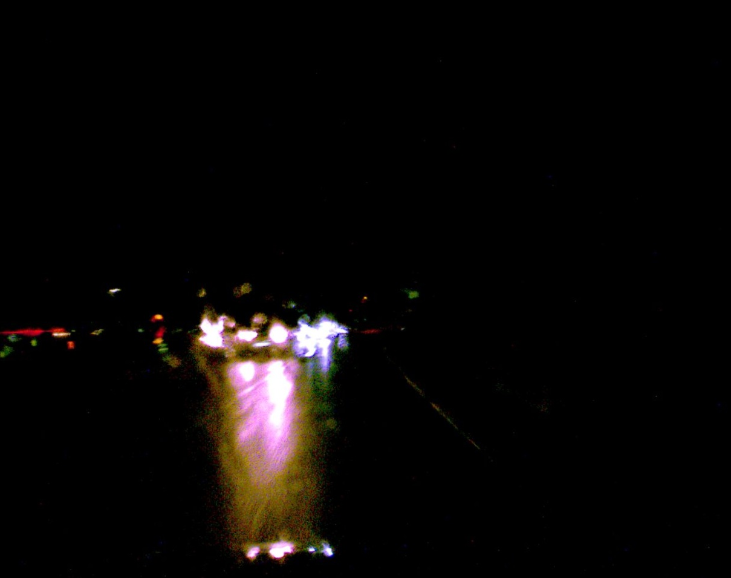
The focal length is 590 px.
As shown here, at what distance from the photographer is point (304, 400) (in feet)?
36.2

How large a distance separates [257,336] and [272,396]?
1501cm

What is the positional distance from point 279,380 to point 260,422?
5982 mm

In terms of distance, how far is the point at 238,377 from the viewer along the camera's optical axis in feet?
49.4

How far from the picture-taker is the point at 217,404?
34.1ft

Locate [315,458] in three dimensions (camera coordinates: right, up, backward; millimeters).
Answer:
(-612, -1927, -6657)

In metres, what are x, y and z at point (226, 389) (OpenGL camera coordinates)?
(-3.15, -2.20, -12.72)

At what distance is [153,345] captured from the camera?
21278 millimetres

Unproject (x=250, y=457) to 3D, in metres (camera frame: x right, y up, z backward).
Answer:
(-1.35, -1.91, -6.57)

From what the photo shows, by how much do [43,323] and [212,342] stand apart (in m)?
28.3

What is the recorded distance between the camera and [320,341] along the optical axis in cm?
4989

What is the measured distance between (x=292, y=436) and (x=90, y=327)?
225ft

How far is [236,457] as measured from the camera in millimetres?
6557

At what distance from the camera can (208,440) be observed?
7.38 meters

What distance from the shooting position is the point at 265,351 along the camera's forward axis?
26.2 m

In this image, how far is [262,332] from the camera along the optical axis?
26267mm

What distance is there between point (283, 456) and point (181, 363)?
47.8 ft
